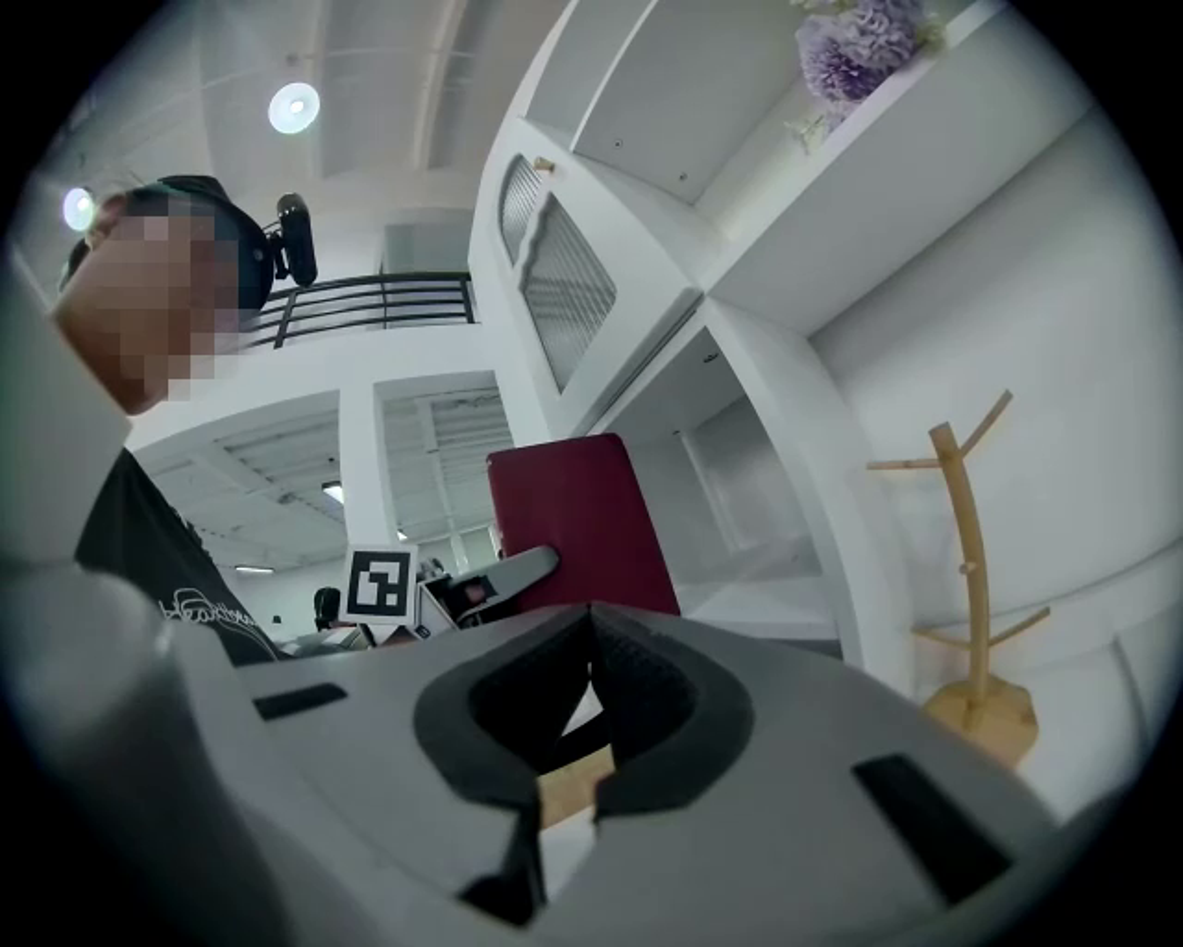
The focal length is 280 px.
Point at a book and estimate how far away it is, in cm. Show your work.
Location: (575, 522)
Edge pixels: (501, 547), (652, 522)
Size in the image = √((652 − 501)² + (547 − 522)²) = 153 px
Actual size ≈ 16.1 cm
Depth = focal length × actual size / size in the image = 280 × 16.1 / 153 = 29.5 cm
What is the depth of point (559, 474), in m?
0.299
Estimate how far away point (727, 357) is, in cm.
17.7
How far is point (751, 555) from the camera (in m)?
0.397
